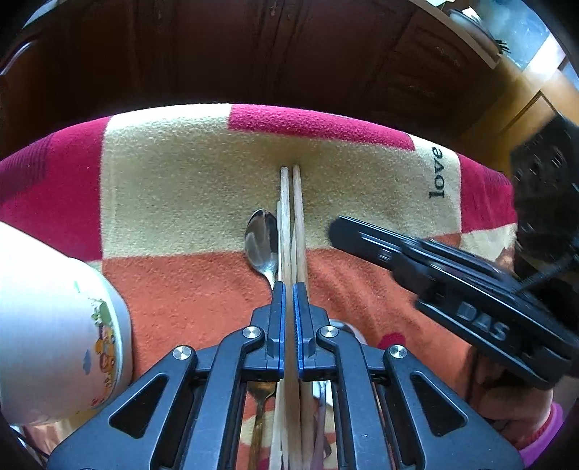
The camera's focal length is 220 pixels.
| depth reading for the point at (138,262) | 13.0 cm |
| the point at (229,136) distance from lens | 13.3 cm |
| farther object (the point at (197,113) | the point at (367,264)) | The point at (367,264) |
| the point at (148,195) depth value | 12.8 cm |
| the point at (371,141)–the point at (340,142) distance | 2.9 cm |
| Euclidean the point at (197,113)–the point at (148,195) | 6.4 cm |
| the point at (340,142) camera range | 15.3 cm |
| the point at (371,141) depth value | 15.9 cm |
